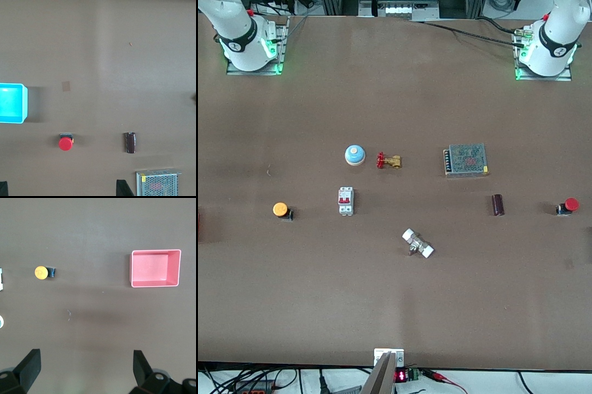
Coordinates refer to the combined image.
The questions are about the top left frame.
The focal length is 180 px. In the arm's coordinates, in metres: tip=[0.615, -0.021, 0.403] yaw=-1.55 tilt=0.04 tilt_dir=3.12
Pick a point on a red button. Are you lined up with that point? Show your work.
Red button: pixel (65, 142)
Going straight down, the gripper lands at: (72, 119)
Gap right in the image ≈ -0.017 m
Gap up in the image ≈ -0.057 m
Image right, in the arm's axes = (cos(yaw), sin(yaw)) = (cos(-1.55), sin(-1.55)) = (0.021, -1.000)
Image up, in the arm's axes = (-sin(yaw), cos(yaw)) = (1.000, 0.021)
Move = gap right · image right + gap up · image up = -0.017 · (0.021, -1.000) + (-0.057) · (1.000, 0.021) = (-0.057, 0.016) m
Goal = tip + move = (0.615, -0.021) + (-0.057, 0.016) = (0.558, -0.005) m
Distance to move = √((-0.057)² + 0.016²) = 0.059 m
Lined up (within 0.02 m)? 0.059 ≥ 0.02, so no
